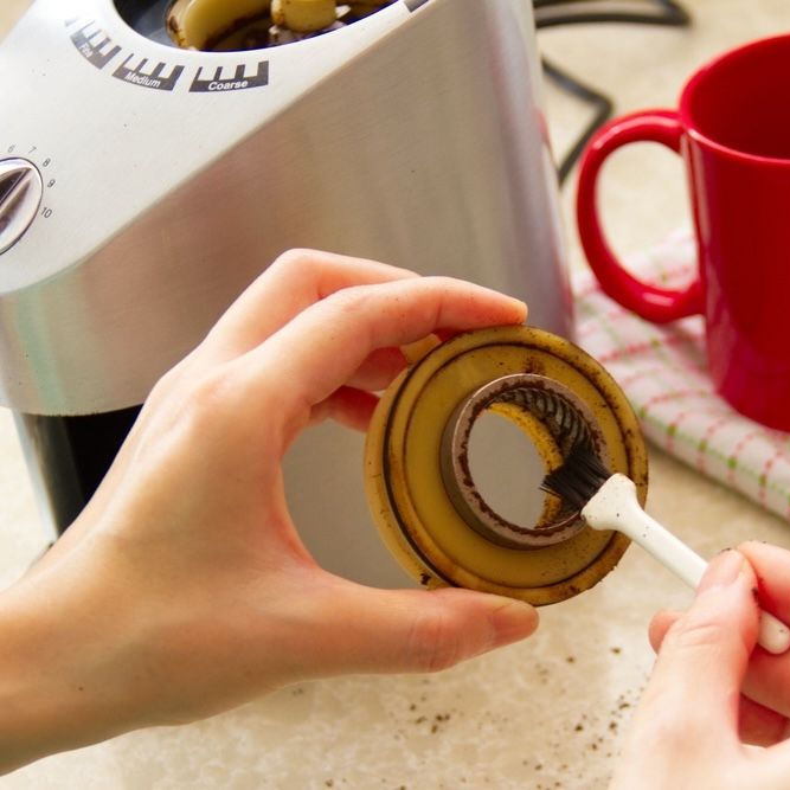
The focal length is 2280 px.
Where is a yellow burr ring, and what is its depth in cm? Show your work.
Location: (443, 479)
Opposite edges: (457, 585), (540, 329)
Apparent span = sqrt((540 - 457)^2 + (585 - 329)^2) = 269 px
Real span: about 6.1 cm
Depth = focal length * real span / apparent span = 2280 * 6.1 / 269 = 51.7 cm
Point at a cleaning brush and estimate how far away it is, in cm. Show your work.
Location: (637, 524)
Opposite edges: (562, 464), (789, 647)
Apparent span = sqrt((789 - 562)^2 + (647 - 464)^2) = 292 px
Real span: about 6.6 cm
Depth = focal length * real span / apparent span = 2280 * 6.6 / 292 = 51.5 cm
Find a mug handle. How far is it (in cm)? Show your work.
Location: (595, 233)
Opposite edges: (616, 120), (642, 316)
Apparent span = sqrt((642 - 616)^2 + (316 - 120)^2) = 198 px
Real span: about 6.0 cm
Depth = focal length * real span / apparent span = 2280 * 6.0 / 198 = 69.1 cm
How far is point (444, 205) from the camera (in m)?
0.569
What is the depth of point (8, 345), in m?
0.544
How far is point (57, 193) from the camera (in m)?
0.537
